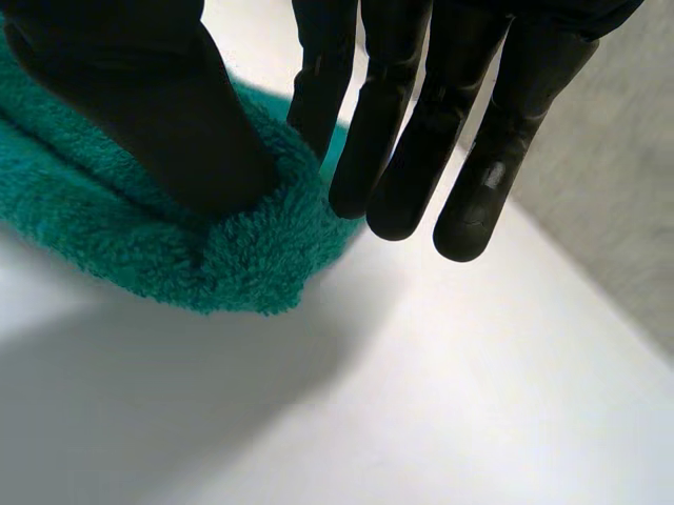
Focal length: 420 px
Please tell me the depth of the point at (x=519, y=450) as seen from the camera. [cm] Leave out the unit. 25
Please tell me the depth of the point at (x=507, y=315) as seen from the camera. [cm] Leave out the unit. 34
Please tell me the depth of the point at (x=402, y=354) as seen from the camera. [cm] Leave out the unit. 25
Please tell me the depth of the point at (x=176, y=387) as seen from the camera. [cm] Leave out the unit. 17
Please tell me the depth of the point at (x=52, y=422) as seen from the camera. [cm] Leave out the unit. 15
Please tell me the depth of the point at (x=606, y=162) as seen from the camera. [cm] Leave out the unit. 56
